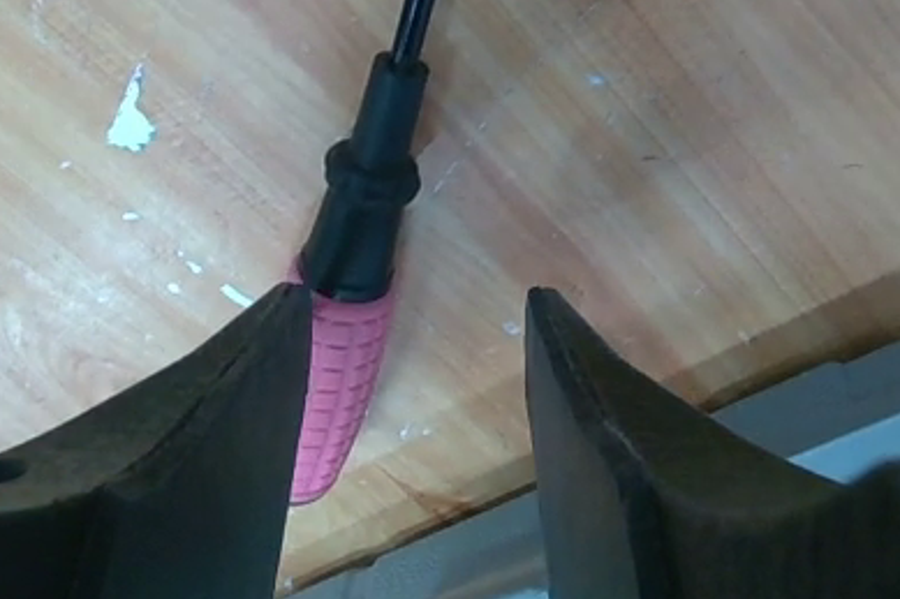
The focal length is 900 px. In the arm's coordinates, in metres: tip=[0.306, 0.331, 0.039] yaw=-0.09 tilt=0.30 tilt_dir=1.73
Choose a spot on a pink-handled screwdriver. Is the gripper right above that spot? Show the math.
Pink-handled screwdriver: pixel (345, 264)
Going straight down, the gripper lands at: (427, 236)
Error right in the image ≈ -0.011 m
Error up in the image ≈ 0.005 m (measured parallel to the ground, though from here the point appears below the landing spot)
Image right, in the arm's axes = (cos(yaw), sin(yaw)) = (cos(-0.09), sin(-0.09)) = (0.996, -0.090)
Image up, in the arm's axes = (-sin(yaw), cos(yaw)) = (0.090, 0.996)
Move = error right × image right + error up × image up = -0.011 × (0.996, -0.090) + 0.005 × (0.090, 0.996) = (-0.011, 0.006) m
New position = tip + move = (0.306, 0.331) + (-0.011, 0.006) = (0.295, 0.337) m
Distance to move = √((-0.011)² + 0.006²) = 0.013 m
Lined up (within 0.02 m)? 0.013 < 0.02, so yes
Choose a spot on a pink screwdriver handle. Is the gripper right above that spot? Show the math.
Pink screwdriver handle: pixel (350, 334)
Going straight down, the gripper lands at: (427, 236)
Error right in the image ≈ -0.011 m
Error up in the image ≈ -0.008 m
Image right, in the arm's axes = (cos(yaw), sin(yaw)) = (cos(-0.09), sin(-0.09)) = (0.996, -0.090)
Image up, in the arm's axes = (-sin(yaw), cos(yaw)) = (0.090, 0.996)
Move = error right × image right + error up × image up = -0.011 × (0.996, -0.090) + (-0.008) × (0.090, 0.996) = (-0.012, -0.007) m
New position = tip + move = (0.306, 0.331) + (-0.012, -0.007) = (0.294, 0.324) m
Distance to move = √((-0.012)² + (-0.007)²) = 0.014 m
Lined up (within 0.02 m)? 0.014 < 0.02, so yes
